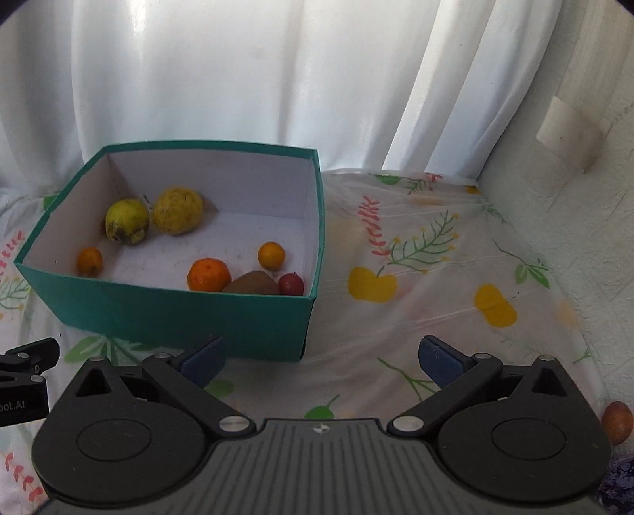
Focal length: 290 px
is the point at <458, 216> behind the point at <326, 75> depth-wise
Yes
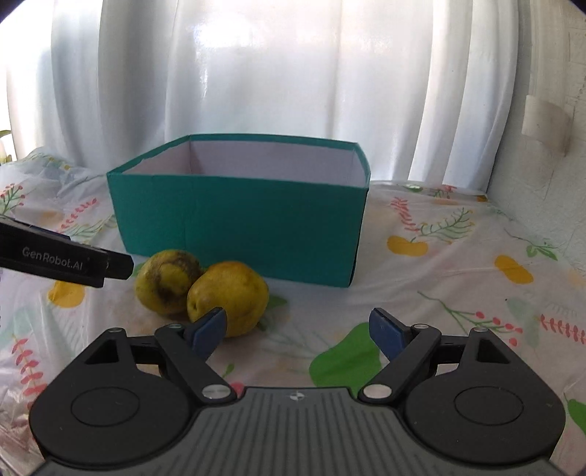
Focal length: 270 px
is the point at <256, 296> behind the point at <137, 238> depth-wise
No
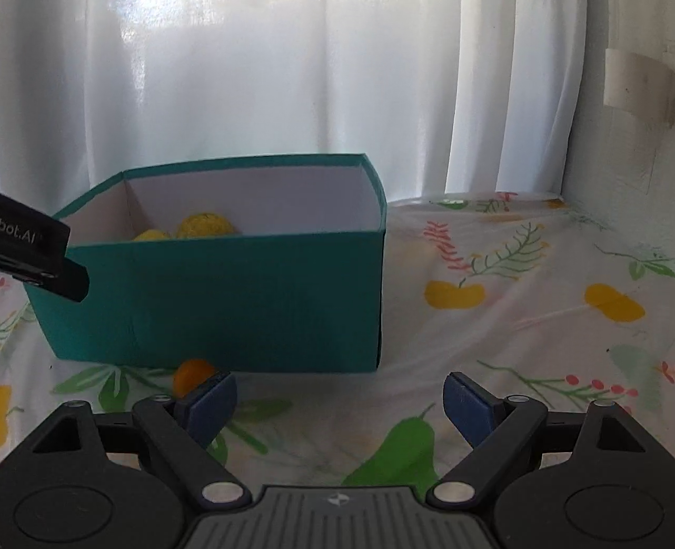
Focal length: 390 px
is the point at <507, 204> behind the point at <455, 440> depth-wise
Yes
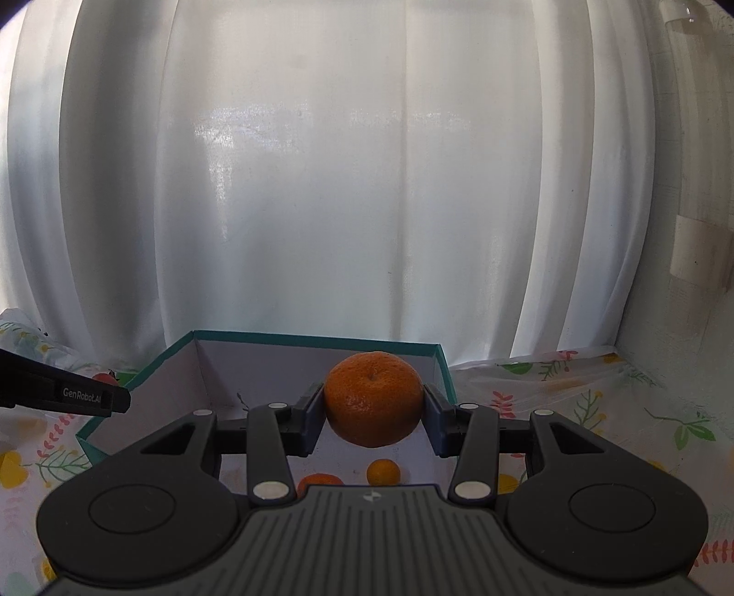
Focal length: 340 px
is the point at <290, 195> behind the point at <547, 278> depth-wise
No
